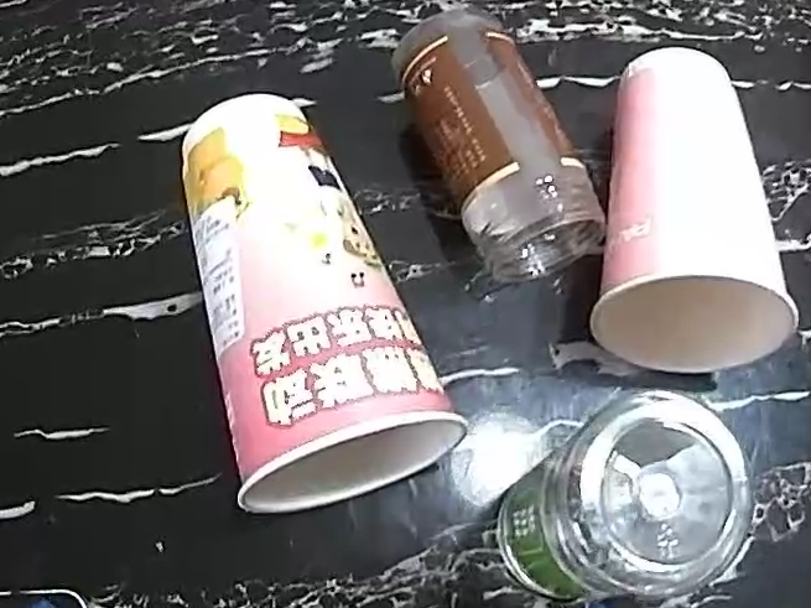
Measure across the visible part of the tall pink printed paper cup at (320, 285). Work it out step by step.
True size ≈ 17.3 cm
Endpoints: (289, 102), (357, 494)
Apparent size = √((357 − 289)² + (494 − 102)²) = 398 px
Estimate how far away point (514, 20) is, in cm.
39.4
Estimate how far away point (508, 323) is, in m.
0.35
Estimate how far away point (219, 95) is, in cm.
39.1
